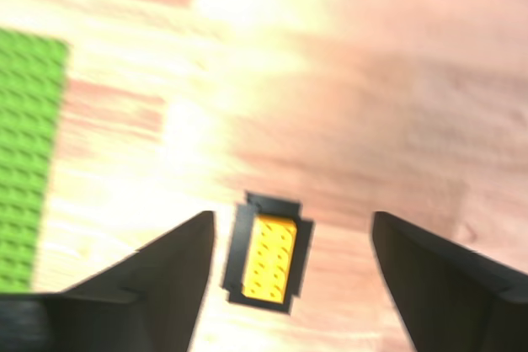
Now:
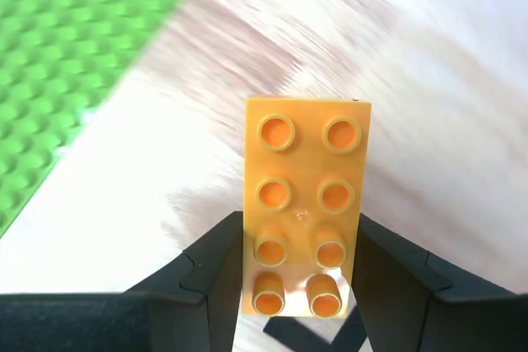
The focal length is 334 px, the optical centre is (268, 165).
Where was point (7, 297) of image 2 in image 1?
on the gripper
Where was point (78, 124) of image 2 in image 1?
[40, 214]
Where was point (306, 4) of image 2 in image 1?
[155, 53]
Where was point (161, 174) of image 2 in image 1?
[111, 225]
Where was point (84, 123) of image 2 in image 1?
[43, 212]
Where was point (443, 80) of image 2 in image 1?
[284, 63]
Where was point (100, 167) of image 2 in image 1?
[69, 237]
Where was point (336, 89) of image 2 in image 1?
[205, 109]
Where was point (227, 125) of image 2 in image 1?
[139, 171]
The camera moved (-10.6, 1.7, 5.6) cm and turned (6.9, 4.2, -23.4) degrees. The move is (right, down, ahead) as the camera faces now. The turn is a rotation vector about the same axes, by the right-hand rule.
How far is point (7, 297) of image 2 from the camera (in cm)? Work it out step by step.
Match in image 1: it moves with the camera, so can't triangulate
Depth by eye: about 3.4 cm
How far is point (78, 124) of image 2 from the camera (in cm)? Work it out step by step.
Match in image 1: (40, 214)
Lens distortion: small
Without the rotation = (40, 214) rotated by (-6.9, -4.2, 23.4) degrees = (-9, 152)
Parallax in x = -9 - 78 = -87 px
Pixels from centre = -9 - 268 = -277 px
Depth = (focal length * move right - pixels from centre * move ahead) / parallax = (334 * (-10.6) - (-277) * 5.6) / (-87) = (-3540.4 - (-1551.2)) / (-87) = -1989.2 / (-87) = 22.9 cm
